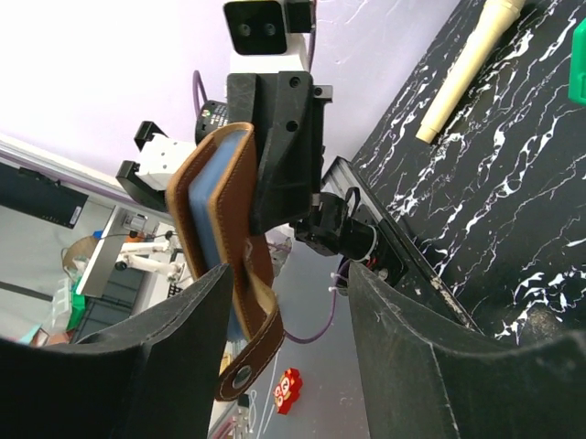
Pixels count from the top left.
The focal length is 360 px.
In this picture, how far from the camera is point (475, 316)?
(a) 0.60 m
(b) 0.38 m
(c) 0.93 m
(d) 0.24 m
b
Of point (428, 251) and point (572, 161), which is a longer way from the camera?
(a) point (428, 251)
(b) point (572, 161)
a
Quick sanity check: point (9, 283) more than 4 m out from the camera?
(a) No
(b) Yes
a
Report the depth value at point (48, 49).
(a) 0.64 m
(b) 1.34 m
a
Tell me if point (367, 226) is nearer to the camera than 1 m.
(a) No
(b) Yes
b
